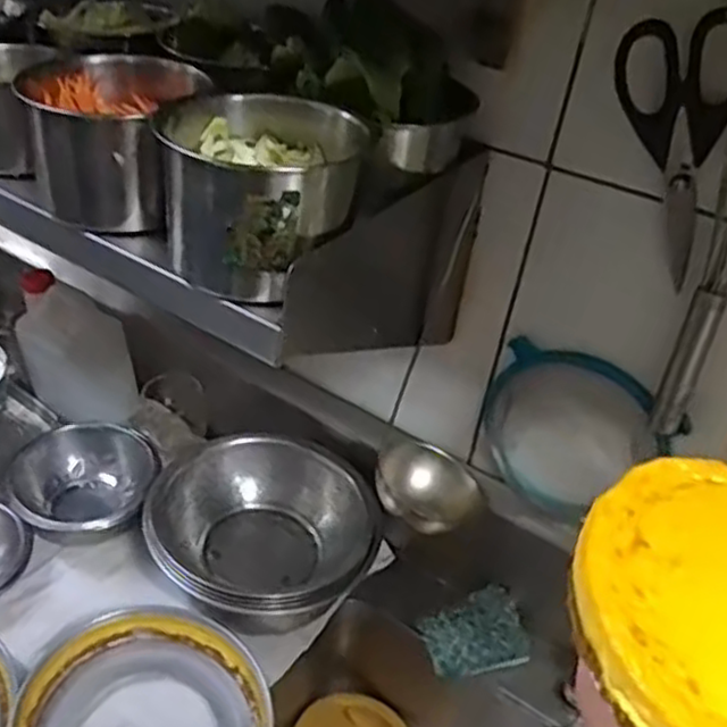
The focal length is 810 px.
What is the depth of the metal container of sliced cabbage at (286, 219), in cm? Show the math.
Edge pixels: (155, 136), (372, 136)
Real size ≈ 16.3 cm
Apparent size = 372 - 155 = 217 px
Distance from the camera = focal length * real size / apparent size = 810 * 16.3 / 217 = 60.8 cm
